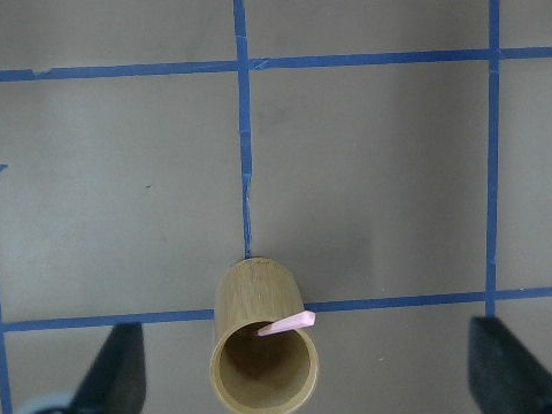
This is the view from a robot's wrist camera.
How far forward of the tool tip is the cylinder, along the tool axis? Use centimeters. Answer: about 26.9 centimeters
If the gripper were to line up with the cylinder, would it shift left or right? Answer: left
